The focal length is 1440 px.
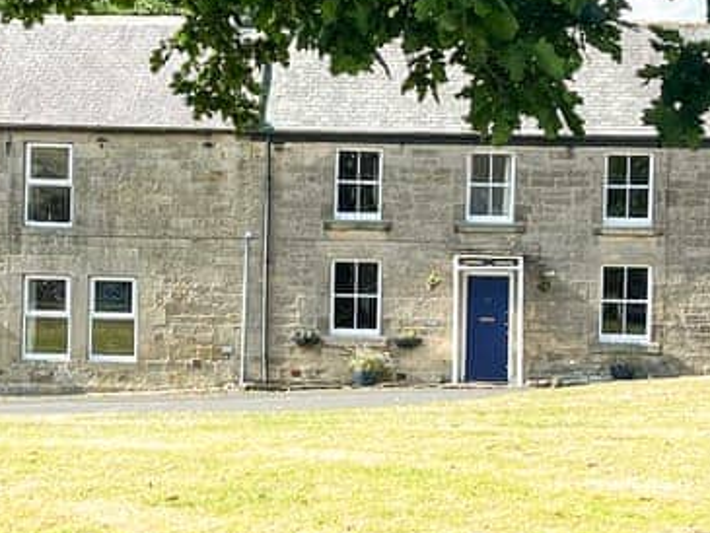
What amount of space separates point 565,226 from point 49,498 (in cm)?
1868

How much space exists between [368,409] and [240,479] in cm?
878

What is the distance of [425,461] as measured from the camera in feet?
46.5

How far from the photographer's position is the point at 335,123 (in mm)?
29735

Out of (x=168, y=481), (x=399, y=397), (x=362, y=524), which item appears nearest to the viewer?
(x=362, y=524)

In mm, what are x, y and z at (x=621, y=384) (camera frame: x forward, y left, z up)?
(25736, -4756, -2101)

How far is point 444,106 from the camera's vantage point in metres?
30.3

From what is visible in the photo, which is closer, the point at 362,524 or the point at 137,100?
the point at 362,524

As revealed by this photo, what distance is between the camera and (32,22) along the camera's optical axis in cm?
1099

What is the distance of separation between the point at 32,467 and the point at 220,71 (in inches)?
191

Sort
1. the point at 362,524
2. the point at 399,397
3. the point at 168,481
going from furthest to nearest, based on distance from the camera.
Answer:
the point at 399,397, the point at 168,481, the point at 362,524

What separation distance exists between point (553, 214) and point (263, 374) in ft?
22.0

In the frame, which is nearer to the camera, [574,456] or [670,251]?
[574,456]

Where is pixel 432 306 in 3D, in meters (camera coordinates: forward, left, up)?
(29.23, -1.57, -0.81)

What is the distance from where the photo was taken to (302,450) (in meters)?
15.2

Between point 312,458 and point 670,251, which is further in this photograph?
point 670,251

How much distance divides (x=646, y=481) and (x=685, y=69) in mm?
7444

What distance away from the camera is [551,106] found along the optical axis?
19.9ft

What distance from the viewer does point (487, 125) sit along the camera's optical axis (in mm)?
6635

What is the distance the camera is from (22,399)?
2773 centimetres

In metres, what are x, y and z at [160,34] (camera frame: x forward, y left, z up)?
(31.78, 4.26, 5.08)

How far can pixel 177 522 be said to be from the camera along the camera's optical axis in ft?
36.3

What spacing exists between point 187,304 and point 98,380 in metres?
2.41
